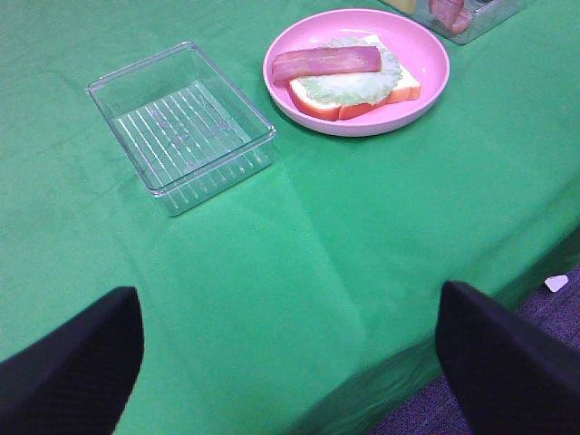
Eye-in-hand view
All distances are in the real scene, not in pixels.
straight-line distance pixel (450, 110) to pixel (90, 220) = 0.40 meters.
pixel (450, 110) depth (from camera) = 0.50 meters.
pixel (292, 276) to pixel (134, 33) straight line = 0.45 meters.
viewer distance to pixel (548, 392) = 0.07 meters.
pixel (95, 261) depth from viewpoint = 0.42 meters.
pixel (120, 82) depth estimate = 0.51 meters.
